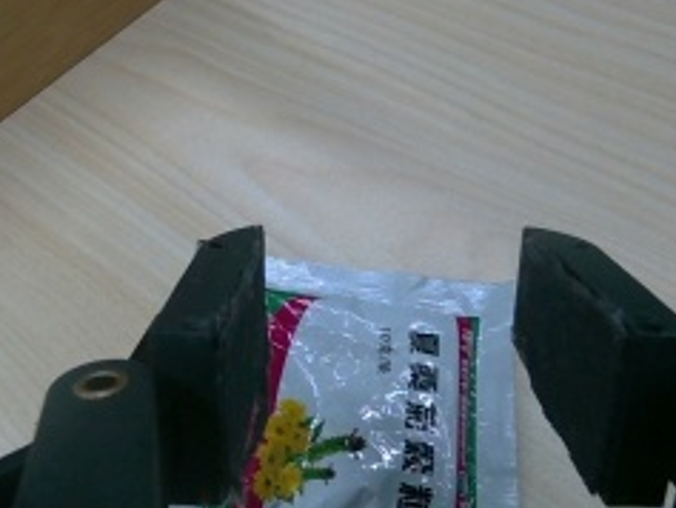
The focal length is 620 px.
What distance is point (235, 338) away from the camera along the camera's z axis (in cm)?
7.7

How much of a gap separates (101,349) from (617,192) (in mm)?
153

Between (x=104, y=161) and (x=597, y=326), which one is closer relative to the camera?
(x=597, y=326)

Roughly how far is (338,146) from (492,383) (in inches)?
3.57

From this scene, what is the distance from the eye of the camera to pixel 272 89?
0.214m

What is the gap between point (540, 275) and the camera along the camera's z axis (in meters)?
0.088

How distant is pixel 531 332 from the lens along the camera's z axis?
0.299 feet

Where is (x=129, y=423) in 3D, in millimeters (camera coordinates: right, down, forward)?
(-20, 17, 61)

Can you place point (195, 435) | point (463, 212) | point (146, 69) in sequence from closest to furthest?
point (195, 435) < point (463, 212) < point (146, 69)

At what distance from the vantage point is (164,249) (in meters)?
0.180

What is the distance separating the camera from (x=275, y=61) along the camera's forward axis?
0.729 ft

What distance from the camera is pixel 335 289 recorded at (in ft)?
0.532

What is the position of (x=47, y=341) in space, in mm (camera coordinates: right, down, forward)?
(-78, 23, 166)

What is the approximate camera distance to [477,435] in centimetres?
13.9

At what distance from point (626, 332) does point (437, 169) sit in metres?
0.128

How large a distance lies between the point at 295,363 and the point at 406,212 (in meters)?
0.062

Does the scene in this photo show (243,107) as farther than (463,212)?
Yes

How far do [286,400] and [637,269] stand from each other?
0.334 feet

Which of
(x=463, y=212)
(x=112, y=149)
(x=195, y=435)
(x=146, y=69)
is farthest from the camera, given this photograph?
(x=146, y=69)

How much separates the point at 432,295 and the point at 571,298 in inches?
3.20

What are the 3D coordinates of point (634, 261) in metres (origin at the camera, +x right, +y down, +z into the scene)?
(0.082, 0.002, 0.170)

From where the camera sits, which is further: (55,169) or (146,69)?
(146,69)

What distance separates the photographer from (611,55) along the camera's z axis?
21.5 cm
